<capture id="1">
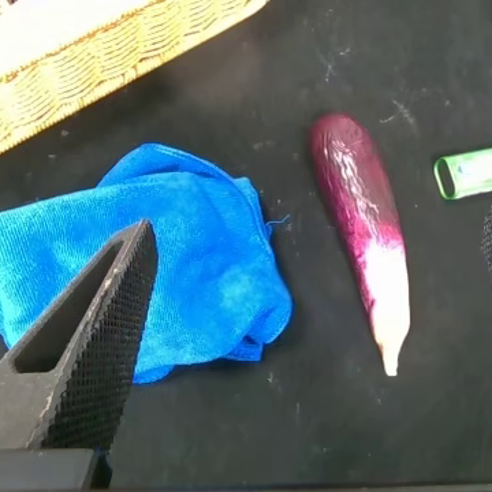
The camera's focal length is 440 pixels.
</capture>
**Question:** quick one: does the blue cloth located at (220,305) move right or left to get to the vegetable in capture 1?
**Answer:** Right

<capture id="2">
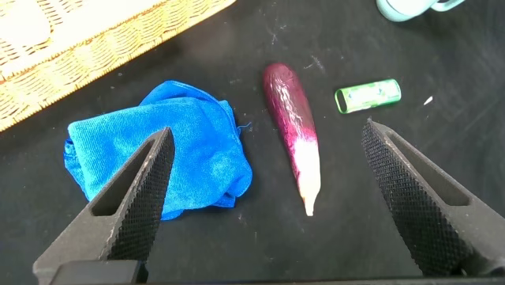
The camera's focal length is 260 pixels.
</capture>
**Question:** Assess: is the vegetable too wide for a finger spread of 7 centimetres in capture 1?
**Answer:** No

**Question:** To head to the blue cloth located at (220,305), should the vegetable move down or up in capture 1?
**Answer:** Down

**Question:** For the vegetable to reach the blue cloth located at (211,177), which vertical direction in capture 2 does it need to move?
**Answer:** Down

